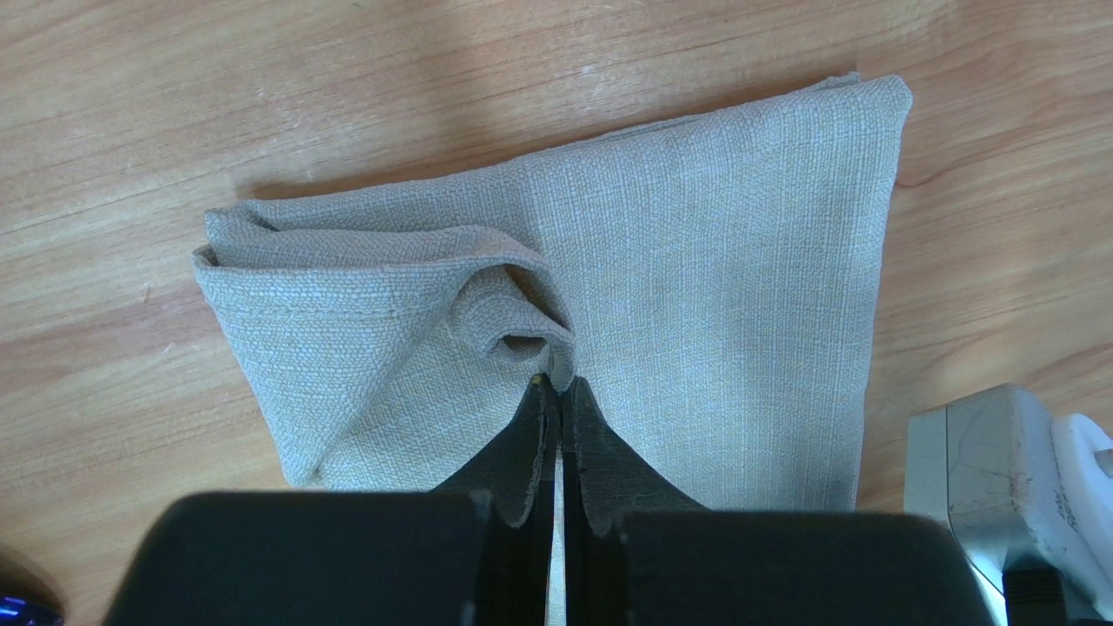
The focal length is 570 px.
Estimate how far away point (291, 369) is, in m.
0.135
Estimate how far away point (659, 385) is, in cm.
16.9
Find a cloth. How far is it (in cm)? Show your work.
Position in the image: (647, 262)
Endpoints: (196, 269), (875, 294)
Size in pixels = sqrt((875 - 196)^2 + (294 - 269)^2) = 679 px
Actual size: about 17.7 cm
Depth = focal length * actual size / size in pixels = 570 * 17.7 / 679 = 14.9 cm
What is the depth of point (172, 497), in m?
0.168
